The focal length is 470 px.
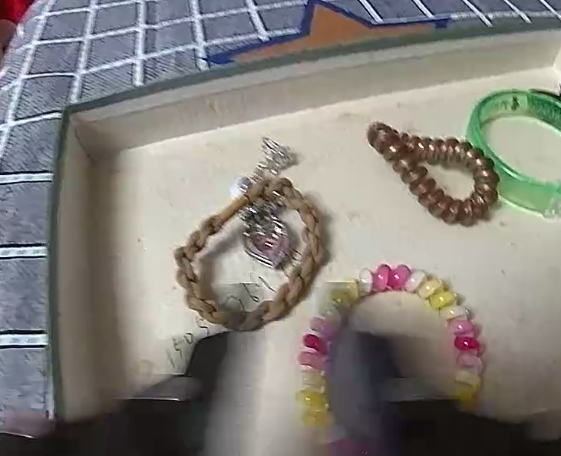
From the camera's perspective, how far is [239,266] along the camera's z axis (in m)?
0.183

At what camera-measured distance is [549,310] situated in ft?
0.538

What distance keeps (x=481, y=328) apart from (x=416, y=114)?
0.386ft

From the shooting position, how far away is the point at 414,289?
0.565 ft

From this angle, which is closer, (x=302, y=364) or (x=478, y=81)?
(x=302, y=364)

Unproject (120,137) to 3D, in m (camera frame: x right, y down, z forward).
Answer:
(-0.077, -0.042, 0.215)

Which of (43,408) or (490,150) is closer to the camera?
(43,408)

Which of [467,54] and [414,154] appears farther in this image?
[467,54]

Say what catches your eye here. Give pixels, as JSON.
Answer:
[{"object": "pink-and-yellow bead bracelet", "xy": [465, 334]}, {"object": "green bangle", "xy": [533, 143]}, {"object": "braided rope bracelet", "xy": [311, 257]}, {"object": "brown coil hair tie", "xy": [433, 166]}]

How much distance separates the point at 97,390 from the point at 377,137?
14.6 centimetres

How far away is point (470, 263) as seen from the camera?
17.9 cm

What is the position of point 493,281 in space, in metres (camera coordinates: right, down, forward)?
(0.083, 0.023, 0.173)

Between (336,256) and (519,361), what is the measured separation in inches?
3.24

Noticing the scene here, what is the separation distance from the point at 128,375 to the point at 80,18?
10.68 inches

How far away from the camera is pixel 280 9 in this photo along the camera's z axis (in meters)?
0.301

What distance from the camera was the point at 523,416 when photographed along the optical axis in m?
0.142

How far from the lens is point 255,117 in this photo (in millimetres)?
229

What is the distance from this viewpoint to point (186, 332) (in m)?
0.168
